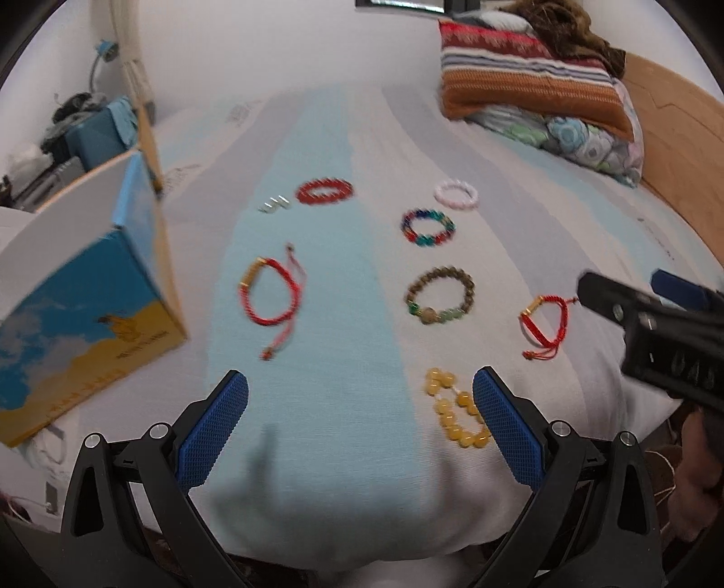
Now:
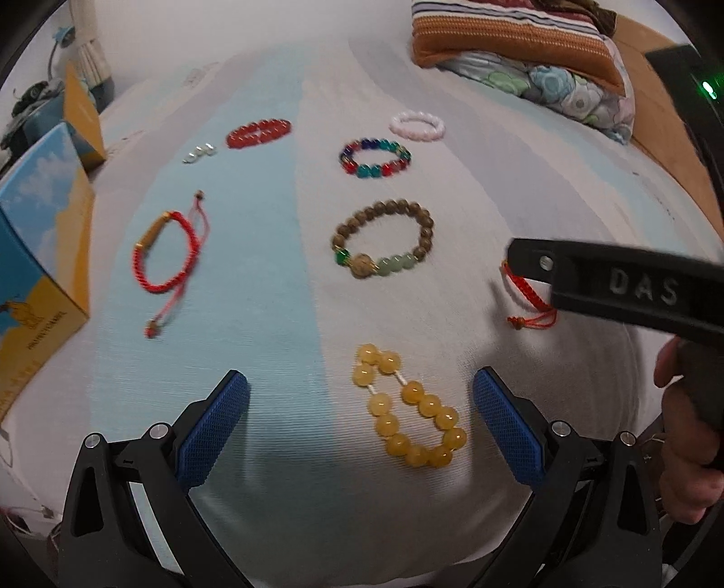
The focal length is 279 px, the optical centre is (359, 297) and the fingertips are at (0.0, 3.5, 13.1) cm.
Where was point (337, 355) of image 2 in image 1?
[414, 375]
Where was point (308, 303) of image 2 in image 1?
[392, 340]
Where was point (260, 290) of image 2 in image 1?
[356, 330]
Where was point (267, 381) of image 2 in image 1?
[367, 392]
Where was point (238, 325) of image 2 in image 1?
[342, 354]
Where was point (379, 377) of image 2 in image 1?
[442, 389]
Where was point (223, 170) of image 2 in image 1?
[303, 225]
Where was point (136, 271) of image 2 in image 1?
[245, 306]
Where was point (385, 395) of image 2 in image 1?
[446, 400]
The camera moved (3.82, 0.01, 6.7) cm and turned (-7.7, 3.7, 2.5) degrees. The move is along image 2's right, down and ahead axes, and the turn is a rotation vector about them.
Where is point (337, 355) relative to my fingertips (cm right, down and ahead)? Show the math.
Match in image 1: (414, 375)
Lens distortion: small
With the camera's turn undone = (414, 375) rotated by (7.7, -3.7, -2.5) degrees = (397, 333)
Parallax in x = 397 - 337 = 60 px
Pixels from centre = 397 - 359 = 38 px
Depth = (focal length × move right - pixels from centre × move ahead) / parallax = (279 × 3.82 - 38 × 6.7) / 60 = (1065.78 - 254.6) / 60 = 811.18 / 60 = 13.5 cm
Right of the camera = (x - centre x) × depth / focal length = (337 - 359) × 13.5 / 279 = -1.1 cm
Down from the camera = (y - centre y) × depth / focal length = (355 - 297) × 13.5 / 279 = 2.8 cm
From the fingertips = (right, down, depth) - fingertips = (-1.1, 2.8, 13.5) - (0.0, 3.5, 13.1) = (-1.1, -0.7, 0.4) cm
Between the fingers? maybe
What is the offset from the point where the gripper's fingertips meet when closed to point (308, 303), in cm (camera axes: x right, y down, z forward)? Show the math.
Match in image 1: (392, 340)
Lens distortion: small
With the camera's turn undone = (392, 340) rotated by (7.7, -3.7, -2.5) degrees = (375, 301)
Parallax in x = 375 - 308 = 67 px
Pixels from centre = 375 - 359 = 16 px
Depth = (focal length × move right - pixels from centre × move ahead) / parallax = (279 × 3.82 - 16 × 6.7) / 67 = (1065.78 - 107.2) / 67 = 958.58 / 67 = 14.3 cm
Right of the camera = (x - centre x) × depth / focal length = (308 - 359) × 14.3 / 279 = -2.6 cm
Down from the camera = (y - centre y) × depth / focal length = (303 - 297) × 14.3 / 279 = 0.3 cm
From the fingertips = (right, down, depth) - fingertips = (-2.6, 0.3, 14.3) - (0.0, 3.5, 13.1) = (-2.6, -3.2, 1.2) cm
Between the fingers? no
